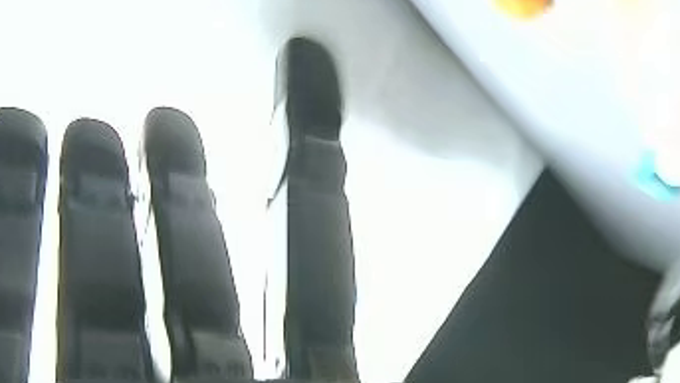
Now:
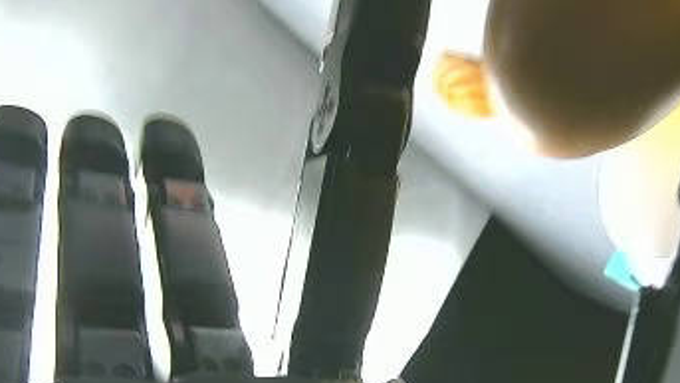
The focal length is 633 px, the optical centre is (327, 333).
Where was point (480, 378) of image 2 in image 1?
[523, 318]
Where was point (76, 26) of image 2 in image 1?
out of view
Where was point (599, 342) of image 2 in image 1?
[635, 303]
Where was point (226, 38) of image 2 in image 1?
out of view
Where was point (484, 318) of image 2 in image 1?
[530, 263]
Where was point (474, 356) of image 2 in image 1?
[519, 297]
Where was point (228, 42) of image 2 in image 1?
out of view
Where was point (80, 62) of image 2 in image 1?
out of view
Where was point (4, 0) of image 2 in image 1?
out of view
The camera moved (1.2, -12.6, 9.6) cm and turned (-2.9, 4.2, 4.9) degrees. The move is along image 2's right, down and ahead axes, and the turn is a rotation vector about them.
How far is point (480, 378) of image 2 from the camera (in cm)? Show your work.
In image 1: (523, 318)
Lens distortion: small
Without the rotation = (523, 318) rotated by (2.9, -4.2, -4.9) degrees = (470, 272)
Disparity in y = 272 − 378 = -106 px
Pixels from centre = 272 − 333 = -61 px
Depth = (focal length × move down − pixels from centre × move ahead) / disparity = (633 × (-12.6) − (-61) × 9.6) / (-106) = (-7975.8 − (-585.6)) / (-106) = -7390.2 / (-106) = 69.7 cm
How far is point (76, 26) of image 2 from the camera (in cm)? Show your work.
In image 1: out of view, so can't triangulate
Depth by eye ≈ 33.6 cm
